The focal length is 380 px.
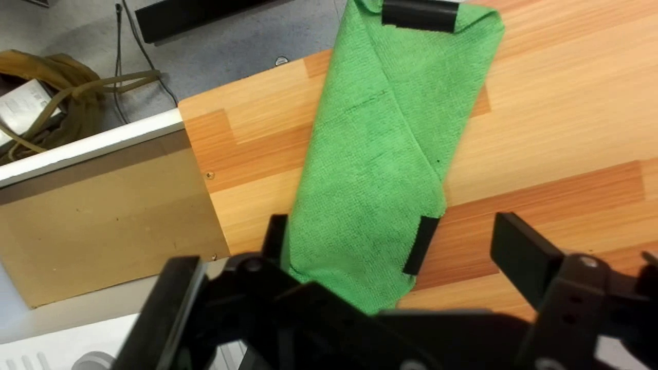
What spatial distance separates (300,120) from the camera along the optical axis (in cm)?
29.9

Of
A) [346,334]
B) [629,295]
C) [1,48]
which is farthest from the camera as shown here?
[1,48]

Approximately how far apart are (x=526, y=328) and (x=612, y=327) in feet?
0.16

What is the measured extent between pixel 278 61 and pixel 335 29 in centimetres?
14.9

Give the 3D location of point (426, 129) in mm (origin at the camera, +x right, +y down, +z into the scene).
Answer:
(71, -43, 280)

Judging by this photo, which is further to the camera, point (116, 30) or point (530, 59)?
point (116, 30)

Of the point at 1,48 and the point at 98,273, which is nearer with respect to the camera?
the point at 98,273

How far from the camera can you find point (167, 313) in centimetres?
9.2

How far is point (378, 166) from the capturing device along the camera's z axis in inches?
11.22

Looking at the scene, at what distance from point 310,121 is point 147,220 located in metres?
0.26

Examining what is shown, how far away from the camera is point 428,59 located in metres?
0.27

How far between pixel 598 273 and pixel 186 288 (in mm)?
118

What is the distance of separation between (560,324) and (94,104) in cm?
100.9

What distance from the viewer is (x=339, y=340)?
78 millimetres

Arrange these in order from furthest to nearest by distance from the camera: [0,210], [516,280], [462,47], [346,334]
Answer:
[0,210], [462,47], [516,280], [346,334]

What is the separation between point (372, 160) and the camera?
28.4cm

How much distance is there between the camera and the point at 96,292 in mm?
468

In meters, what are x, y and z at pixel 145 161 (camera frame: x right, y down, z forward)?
(-0.205, -0.028, 0.417)

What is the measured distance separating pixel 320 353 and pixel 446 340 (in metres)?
0.03

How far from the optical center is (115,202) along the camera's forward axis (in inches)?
17.18

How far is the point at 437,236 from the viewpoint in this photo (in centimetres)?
30.5

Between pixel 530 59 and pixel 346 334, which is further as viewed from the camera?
pixel 530 59

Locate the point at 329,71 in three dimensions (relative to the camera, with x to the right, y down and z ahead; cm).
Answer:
(-0.1, -8.5, 27.9)
